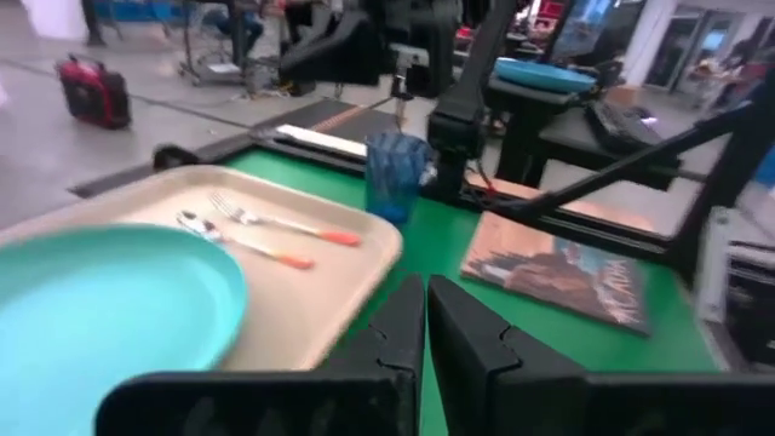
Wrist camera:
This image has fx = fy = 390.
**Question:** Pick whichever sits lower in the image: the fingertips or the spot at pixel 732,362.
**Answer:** the spot at pixel 732,362

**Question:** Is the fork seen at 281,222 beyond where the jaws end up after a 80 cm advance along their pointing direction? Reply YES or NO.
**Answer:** NO

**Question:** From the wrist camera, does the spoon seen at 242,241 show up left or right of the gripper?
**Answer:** left

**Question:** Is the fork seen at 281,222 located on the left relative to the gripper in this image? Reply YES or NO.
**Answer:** YES

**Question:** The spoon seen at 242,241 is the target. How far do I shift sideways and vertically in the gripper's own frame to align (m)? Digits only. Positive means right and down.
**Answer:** -0.189, 0.127

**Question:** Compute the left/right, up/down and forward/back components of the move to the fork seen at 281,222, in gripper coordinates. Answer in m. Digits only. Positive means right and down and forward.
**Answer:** -0.155, 0.121, 0.388

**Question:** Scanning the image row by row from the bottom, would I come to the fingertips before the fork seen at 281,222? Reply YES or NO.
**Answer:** YES

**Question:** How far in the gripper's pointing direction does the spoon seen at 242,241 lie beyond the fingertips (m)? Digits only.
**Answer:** 0.335

